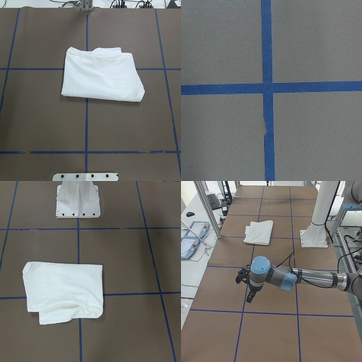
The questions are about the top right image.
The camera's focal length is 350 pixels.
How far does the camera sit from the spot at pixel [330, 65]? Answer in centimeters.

35.4 cm or so.

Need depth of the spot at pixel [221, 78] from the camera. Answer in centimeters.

Somewhere near 34.1 cm.

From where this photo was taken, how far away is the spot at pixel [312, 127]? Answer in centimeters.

34.9 cm, roughly.

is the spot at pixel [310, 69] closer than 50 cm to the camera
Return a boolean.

true

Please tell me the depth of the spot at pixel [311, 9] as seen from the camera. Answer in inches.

The spot at pixel [311, 9] sits about 13.9 in away.

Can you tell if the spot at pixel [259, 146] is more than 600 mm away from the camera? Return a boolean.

false

